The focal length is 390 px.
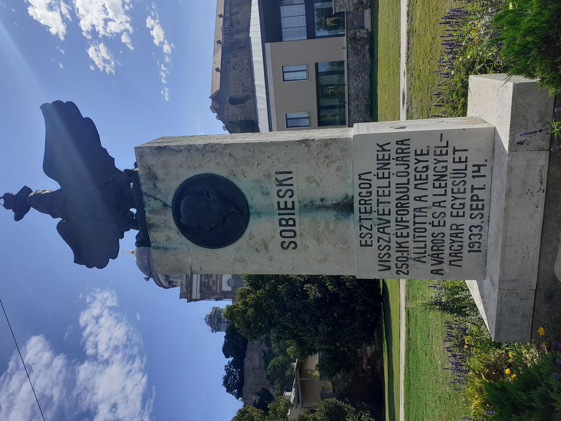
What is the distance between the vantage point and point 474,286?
6.50 meters

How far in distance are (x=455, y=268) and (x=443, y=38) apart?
5.89 m

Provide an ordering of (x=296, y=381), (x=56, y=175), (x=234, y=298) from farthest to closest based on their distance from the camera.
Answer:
(x=234, y=298) → (x=296, y=381) → (x=56, y=175)

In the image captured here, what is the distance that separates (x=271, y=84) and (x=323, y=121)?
349cm

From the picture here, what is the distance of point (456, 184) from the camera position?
212 inches

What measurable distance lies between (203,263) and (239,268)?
2.03 feet

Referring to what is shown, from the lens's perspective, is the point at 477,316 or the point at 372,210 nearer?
the point at 372,210

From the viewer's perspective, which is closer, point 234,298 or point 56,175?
point 56,175

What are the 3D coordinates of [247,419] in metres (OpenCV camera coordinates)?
(-1.86, 11.65, 21.83)

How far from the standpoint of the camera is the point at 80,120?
673cm

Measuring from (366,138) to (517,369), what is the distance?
3697 mm

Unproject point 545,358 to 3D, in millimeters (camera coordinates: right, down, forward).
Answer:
(3239, 1806, 4777)

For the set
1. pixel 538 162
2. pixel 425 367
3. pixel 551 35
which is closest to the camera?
pixel 551 35

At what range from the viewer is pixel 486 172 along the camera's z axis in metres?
5.28

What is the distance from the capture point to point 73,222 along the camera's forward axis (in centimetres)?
691

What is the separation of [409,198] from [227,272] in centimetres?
308

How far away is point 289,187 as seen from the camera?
593 cm

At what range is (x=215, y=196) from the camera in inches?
233

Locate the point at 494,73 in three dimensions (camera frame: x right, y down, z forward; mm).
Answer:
(3434, -2195, 6273)

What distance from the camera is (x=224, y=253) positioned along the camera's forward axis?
644cm

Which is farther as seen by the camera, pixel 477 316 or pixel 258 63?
pixel 258 63

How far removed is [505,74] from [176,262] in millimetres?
5795

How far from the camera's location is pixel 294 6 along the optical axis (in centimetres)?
2034
